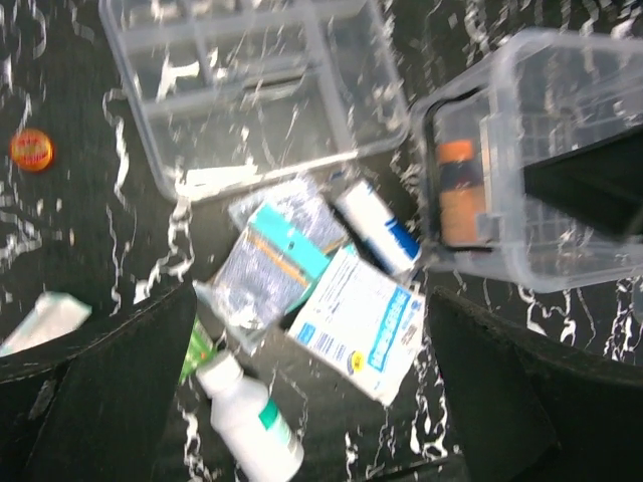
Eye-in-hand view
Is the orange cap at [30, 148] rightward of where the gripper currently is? No
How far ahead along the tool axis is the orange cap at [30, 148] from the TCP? 13.4 cm
